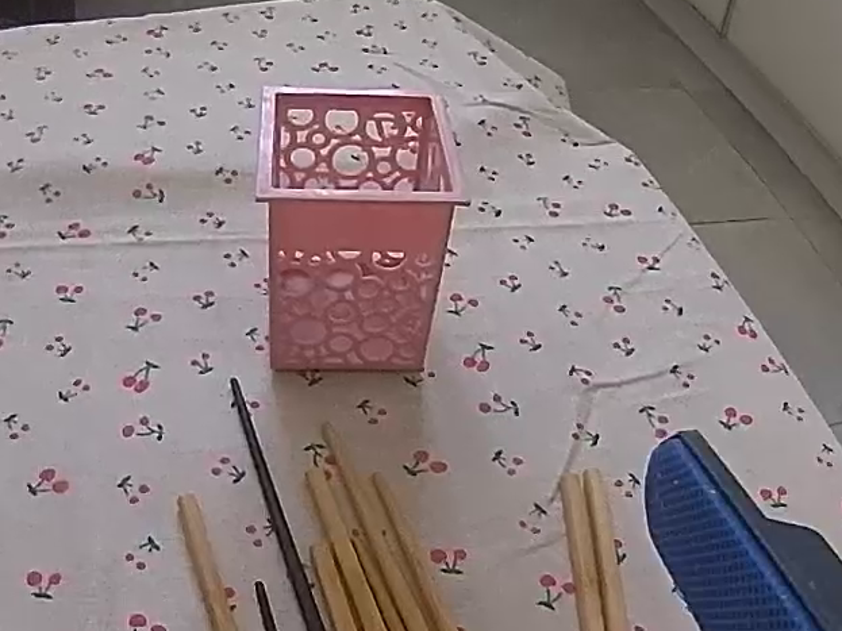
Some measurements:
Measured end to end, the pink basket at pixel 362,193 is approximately 4.7 inches.
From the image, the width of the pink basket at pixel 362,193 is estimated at 2.6 inches.
